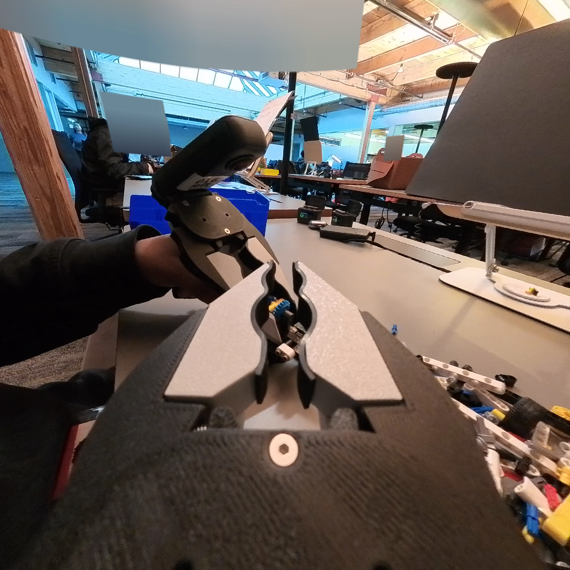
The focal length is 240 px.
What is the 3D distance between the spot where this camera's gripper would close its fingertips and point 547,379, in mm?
306

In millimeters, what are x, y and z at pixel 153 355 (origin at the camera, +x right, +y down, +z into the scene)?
(-41, 22, 75)

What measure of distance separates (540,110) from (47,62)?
7451 millimetres

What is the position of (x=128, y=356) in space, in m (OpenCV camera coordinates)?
(-0.151, 0.069, 0.231)

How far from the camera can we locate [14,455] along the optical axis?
15.4cm

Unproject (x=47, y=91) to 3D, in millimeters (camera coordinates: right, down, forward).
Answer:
(-4438, -3602, 4460)

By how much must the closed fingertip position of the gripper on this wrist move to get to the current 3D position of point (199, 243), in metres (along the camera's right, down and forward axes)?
(-0.074, -0.022, 0.054)

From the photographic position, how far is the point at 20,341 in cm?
24.9

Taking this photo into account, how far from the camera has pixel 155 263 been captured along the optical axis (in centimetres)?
24.3

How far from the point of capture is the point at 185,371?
71mm

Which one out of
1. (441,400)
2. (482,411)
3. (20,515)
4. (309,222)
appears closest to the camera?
(441,400)

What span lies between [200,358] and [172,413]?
0.69 inches

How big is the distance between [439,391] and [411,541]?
0.120ft

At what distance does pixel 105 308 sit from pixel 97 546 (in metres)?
0.282

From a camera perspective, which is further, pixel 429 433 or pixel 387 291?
pixel 387 291

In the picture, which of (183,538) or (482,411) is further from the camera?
(482,411)

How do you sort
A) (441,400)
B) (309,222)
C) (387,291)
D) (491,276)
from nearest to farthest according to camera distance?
(441,400), (387,291), (491,276), (309,222)

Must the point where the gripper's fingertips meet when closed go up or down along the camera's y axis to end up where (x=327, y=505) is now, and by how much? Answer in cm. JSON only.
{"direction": "down", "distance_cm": 5.4}

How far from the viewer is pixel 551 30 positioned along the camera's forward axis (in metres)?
0.368

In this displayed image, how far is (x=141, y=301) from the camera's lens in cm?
27.5

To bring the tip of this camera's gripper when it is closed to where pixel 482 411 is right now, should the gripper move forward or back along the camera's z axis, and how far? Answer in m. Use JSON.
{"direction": "forward", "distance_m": 0.048}

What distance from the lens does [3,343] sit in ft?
0.795

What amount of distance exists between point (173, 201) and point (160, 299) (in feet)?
0.545

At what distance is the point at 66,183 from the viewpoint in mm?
1520

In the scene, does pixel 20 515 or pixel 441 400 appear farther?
pixel 20 515

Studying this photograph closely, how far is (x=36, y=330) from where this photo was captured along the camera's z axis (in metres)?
0.251

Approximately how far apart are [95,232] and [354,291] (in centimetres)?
317.9
